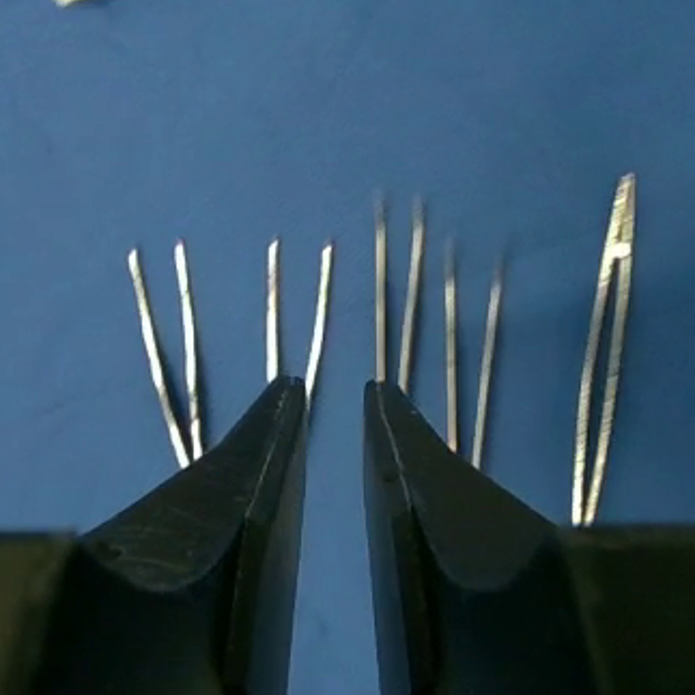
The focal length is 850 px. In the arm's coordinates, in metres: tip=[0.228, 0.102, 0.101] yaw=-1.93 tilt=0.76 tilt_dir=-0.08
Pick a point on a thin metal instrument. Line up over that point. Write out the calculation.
Thin metal instrument: at (614, 270)
Where the gripper would land: (407, 297)
Error right in the picture ≈ 0.056 m
Error up in the picture ≈ 0.010 m
Picture right, in the arm's axes = (cos(yaw), sin(yaw)) = (cos(-1.93), sin(-1.93)) = (-0.352, -0.936)
Picture up, in the arm's axes = (-sin(yaw), cos(yaw)) = (0.936, -0.352)
Move = error right × picture right + error up × picture up = 0.056 × (-0.352, -0.936) + 0.010 × (0.936, -0.352) = (-0.010, -0.056) m
Goal = tip + move = (0.228, 0.102) + (-0.010, -0.056) = (0.218, 0.046) m
Length of the move = √((-0.010)² + (-0.056)²) = 0.057 m
Lined up already (within 0.02 m)? 0.057 ≥ 0.02, so no
